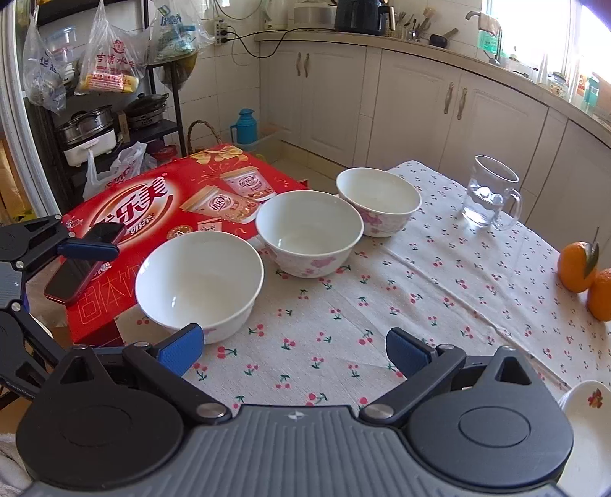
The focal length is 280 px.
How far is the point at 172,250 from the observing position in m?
0.253

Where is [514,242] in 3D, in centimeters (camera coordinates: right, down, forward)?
(35.8, -3.3, 36.6)

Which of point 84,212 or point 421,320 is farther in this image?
point 84,212

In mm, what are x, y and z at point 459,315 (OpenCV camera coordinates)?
(177, 57, 269)

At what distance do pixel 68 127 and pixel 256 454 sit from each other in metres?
1.236

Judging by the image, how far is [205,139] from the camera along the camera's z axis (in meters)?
1.553

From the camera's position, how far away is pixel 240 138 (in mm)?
1508

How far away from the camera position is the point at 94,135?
31.76 inches

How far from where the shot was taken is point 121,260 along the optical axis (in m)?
0.345

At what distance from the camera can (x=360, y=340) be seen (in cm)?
24.9

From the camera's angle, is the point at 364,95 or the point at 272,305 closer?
the point at 272,305

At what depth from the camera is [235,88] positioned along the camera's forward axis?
4.877 ft

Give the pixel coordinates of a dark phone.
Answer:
[82, 264]

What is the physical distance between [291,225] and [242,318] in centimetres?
14.4

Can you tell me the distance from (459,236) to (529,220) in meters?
0.870

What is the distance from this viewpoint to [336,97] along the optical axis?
1270mm

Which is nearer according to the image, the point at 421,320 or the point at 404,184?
the point at 421,320

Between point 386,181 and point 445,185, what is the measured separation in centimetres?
18.6
